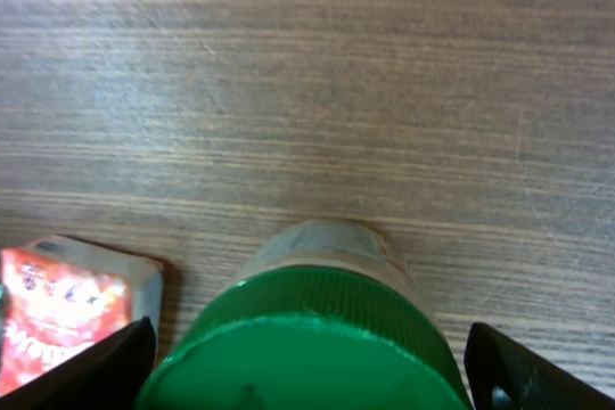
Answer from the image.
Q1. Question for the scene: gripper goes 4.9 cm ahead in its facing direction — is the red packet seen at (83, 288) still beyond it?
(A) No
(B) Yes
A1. (A)

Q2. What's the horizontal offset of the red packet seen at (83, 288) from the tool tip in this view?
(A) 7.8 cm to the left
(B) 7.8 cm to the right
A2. (A)

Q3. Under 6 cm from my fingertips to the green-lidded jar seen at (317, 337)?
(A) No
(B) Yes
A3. (B)

